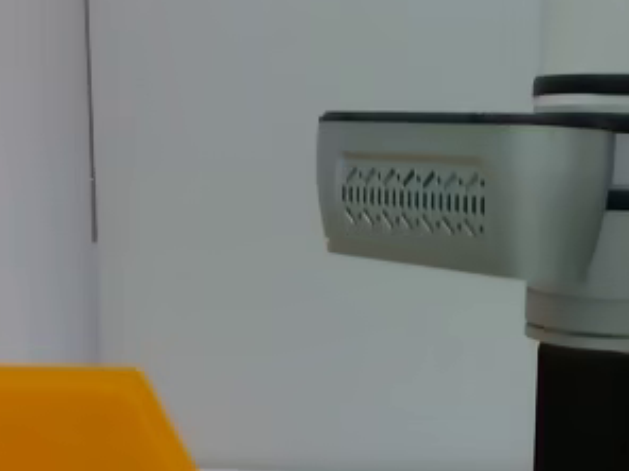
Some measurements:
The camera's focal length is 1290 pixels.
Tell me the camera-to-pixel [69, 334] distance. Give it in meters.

Roughly 0.889 meters

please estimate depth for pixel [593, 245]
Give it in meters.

Roughly 0.370 meters

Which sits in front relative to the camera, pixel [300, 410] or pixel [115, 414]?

Pixel [115, 414]

